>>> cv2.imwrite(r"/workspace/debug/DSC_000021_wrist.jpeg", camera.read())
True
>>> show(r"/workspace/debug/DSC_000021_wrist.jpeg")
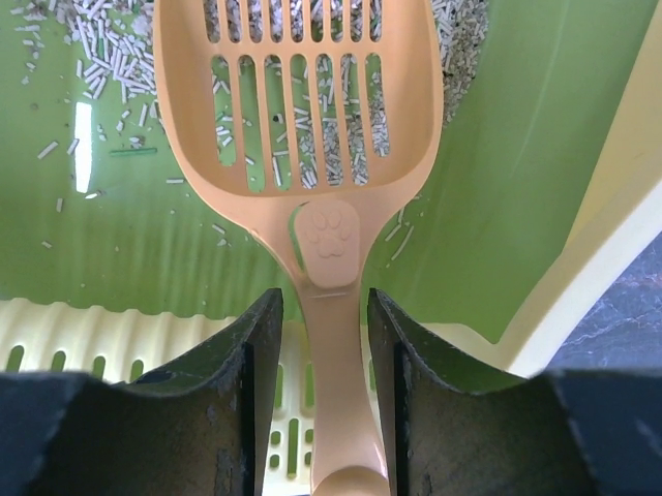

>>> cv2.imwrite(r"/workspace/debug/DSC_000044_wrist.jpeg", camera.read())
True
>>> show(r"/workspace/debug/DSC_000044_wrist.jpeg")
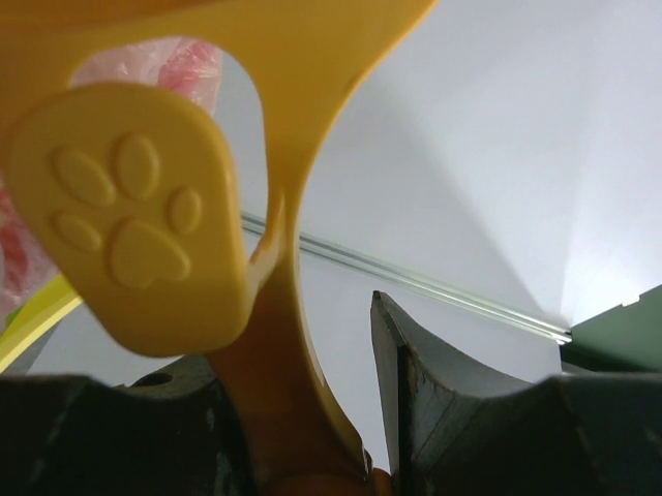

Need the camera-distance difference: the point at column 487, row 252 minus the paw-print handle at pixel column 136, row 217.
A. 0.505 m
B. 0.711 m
B.
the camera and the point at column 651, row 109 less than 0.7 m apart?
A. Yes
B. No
A.
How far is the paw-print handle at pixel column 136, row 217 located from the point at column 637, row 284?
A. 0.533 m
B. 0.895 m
B.
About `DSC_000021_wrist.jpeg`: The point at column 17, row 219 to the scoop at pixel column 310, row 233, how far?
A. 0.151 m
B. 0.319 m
A.
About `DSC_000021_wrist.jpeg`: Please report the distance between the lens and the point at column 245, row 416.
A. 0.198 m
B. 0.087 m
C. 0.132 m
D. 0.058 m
B.
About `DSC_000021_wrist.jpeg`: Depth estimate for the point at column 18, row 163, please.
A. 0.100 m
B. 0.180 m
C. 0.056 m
B.
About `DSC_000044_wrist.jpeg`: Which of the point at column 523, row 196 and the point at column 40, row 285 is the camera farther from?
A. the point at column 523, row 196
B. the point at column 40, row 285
A.
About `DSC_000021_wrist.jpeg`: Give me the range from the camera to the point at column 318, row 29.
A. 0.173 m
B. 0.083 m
A.
